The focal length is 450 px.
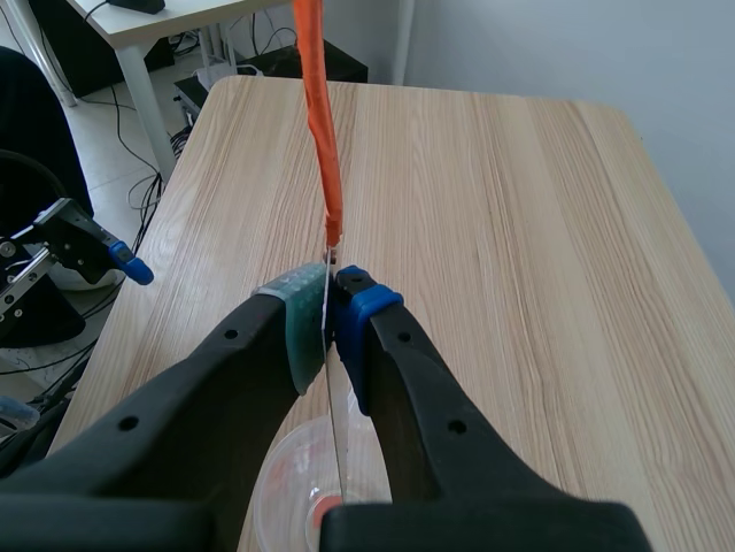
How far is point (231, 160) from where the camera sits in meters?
0.546

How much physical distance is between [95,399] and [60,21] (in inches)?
77.32

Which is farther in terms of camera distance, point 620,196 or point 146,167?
point 146,167

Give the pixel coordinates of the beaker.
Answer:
(302, 484)

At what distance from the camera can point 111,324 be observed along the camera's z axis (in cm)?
40.1

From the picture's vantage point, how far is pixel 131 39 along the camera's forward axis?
712 millimetres

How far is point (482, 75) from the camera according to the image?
110.5 cm

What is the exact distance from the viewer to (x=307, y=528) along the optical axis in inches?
12.15

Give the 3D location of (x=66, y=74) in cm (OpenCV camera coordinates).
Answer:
(-126.3, -81.7, 181.3)

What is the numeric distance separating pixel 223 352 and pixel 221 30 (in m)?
1.512

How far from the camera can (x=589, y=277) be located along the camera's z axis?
0.465m

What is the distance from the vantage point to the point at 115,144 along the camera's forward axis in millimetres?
1781

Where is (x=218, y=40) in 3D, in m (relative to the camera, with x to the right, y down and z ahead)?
(-0.499, -0.745, 1.423)

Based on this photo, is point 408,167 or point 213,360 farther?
point 408,167

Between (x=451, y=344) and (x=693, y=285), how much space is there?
0.275 metres

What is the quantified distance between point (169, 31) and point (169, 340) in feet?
1.977

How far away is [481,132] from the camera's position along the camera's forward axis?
0.611 m

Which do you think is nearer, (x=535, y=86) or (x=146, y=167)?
(x=535, y=86)
